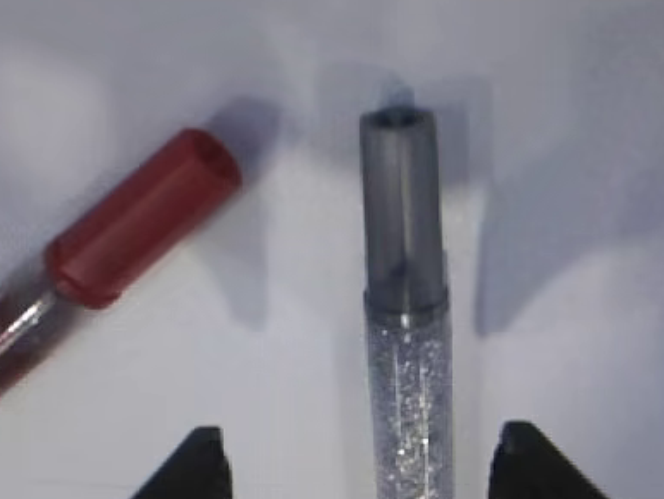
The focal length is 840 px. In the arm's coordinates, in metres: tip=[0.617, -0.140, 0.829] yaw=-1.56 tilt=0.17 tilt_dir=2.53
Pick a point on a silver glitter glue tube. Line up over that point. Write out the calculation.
Silver glitter glue tube: at (406, 462)
Spot straight below the gripper: (365, 353)
Gap right in the image ≈ 0.008 m
Gap up in the image ≈ -0.020 m
Image right, in the arm's axes = (cos(yaw), sin(yaw)) = (cos(-1.56), sin(-1.56)) = (0.011, -1.000)
Image up, in the arm's axes = (-sin(yaw), cos(yaw)) = (1.000, 0.011)
Move = gap right × image right + gap up × image up = 0.008 × (0.011, -1.000) + (-0.020) × (1.000, 0.011) = (-0.020, -0.008) m
Goal = tip + move = (0.617, -0.140) + (-0.020, -0.008) = (0.597, -0.148) m
Length of the move = √((-0.020)² + (-0.008)²) = 0.022 m
Lined up before moving (within 0.02 m)? 0.022 ≥ 0.02, so no
